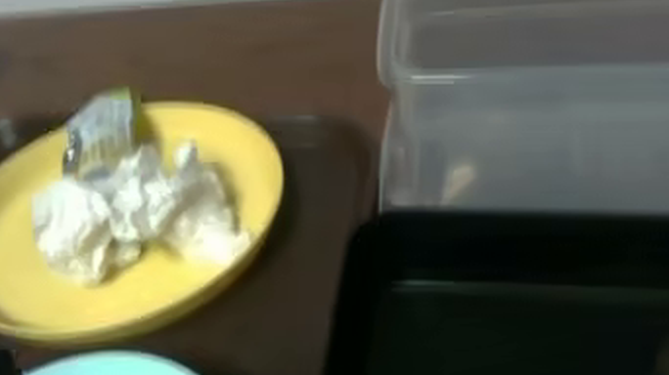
(1) The point at <239, 182> nearer to the lens than the point at <562, 333>? Answer yes or no.
Solution: No
(2) The point at <163, 290> nearer to the lens than the point at <358, 38>? Answer yes or no.
Solution: Yes
(3) Tell me the distance from the viewpoint to the point at <601, 293>. Round it. Tell me briefly.
Solution: Close to 0.29 m.
(4) What's the distance from my viewpoint to the point at <89, 250>? Round it. Tell me briefly.
Solution: The depth is 0.31 m.
